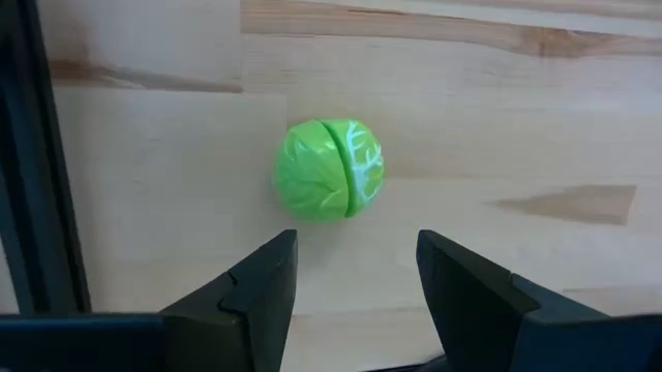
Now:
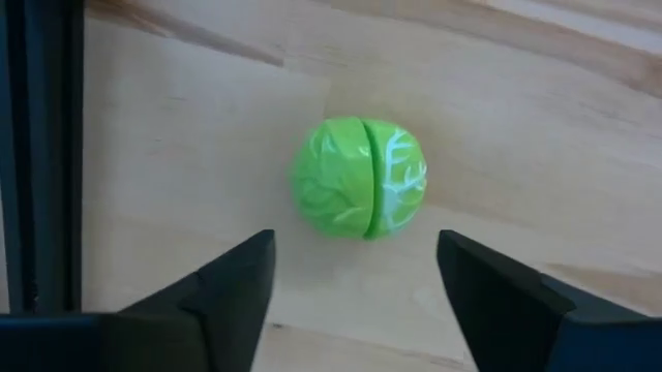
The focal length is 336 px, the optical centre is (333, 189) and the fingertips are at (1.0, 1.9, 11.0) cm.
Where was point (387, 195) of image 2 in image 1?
[356, 175]
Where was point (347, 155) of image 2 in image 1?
[317, 151]
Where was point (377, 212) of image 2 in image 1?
[351, 191]
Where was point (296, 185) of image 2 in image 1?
[280, 186]
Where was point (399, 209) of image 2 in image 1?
[368, 184]
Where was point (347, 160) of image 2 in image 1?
[318, 155]
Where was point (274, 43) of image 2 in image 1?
[230, 76]
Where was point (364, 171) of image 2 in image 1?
[334, 161]
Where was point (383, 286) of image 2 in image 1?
[369, 255]
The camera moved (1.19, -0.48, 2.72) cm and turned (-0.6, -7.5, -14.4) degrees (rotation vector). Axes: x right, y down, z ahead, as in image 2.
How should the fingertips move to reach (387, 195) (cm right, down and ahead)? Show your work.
In image 1: (356, 175)
Lens distortion: small
Without the rotation = (356, 175) rotated by (0.6, 7.5, 14.4) degrees = (404, 183)
Shift in x = 404 - 387 = 17 px
Pixels from centre = 404 - 333 = 71 px
Depth = (focal length × move right - pixels from centre × move ahead) / shift = (336 × 1.19 - 71 × 2.72) / 17 = (399.84 - 193.12) / 17 = 206.72 / 17 = 12.2 cm
Right of the camera = (x - centre x) × depth / focal length = (387 - 333) × 12.2 / 336 = 2.0 cm
Down from the camera = (y - centre y) × depth / focal length = (195 - 189) × 12.2 / 336 = 0.2 cm
Offset = (right, down, depth) - fingertips = (2.0, 0.2, 12.2) - (1.0, 1.9, 11.0) = (1.0, -1.7, 1.2) cm
Would closing now pinch that exact spot? no
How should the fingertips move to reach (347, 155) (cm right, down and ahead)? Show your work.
In image 1: (317, 151)
Lens distortion: small
Without the rotation = (317, 151) rotated by (0.6, 7.5, 14.4) degrees = (371, 150)
Shift in x = 371 - 347 = 24 px
Pixels from centre = 371 - 333 = 38 px
Depth = (focal length × move right - pixels from centre × move ahead) / shift = (336 × 1.19 - 38 × 2.72) / 24 = (399.84 - 103.36) / 24 = 296.48 / 24 = 12.4 cm
Right of the camera = (x - centre x) × depth / focal length = (347 - 333) × 12.4 / 336 = 0.5 cm
Down from the camera = (y - centre y) × depth / focal length = (155 - 189) × 12.4 / 336 = -1.3 cm
Offset = (right, down, depth) - fingertips = (0.5, -1.3, 12.4) - (1.0, 1.9, 11.0) = (-0.5, -3.2, 1.4) cm
Would closing now pinch that exact spot? no
